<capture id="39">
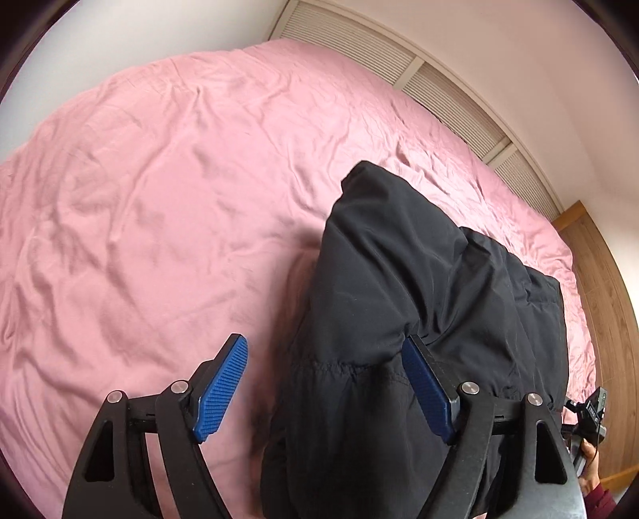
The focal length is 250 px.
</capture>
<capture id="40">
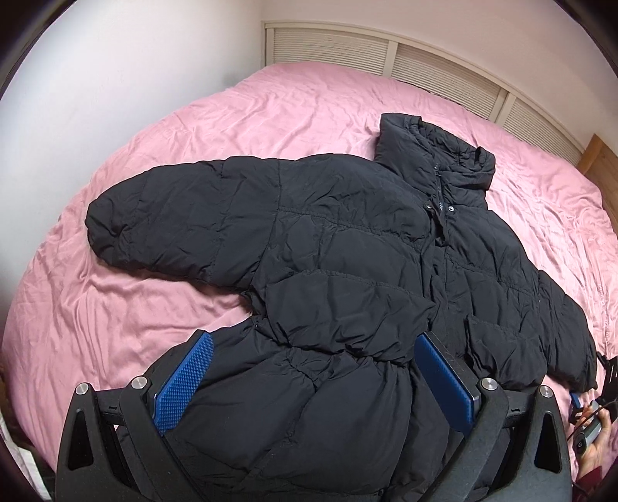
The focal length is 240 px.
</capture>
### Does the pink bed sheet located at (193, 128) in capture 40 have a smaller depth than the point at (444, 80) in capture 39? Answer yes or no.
Yes.

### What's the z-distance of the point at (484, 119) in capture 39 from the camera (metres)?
0.700 metres.

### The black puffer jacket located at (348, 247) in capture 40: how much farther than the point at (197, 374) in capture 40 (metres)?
0.217 metres.

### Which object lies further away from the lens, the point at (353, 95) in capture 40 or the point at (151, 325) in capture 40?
The point at (353, 95) in capture 40.

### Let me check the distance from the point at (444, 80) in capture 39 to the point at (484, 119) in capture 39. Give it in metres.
0.232 metres.

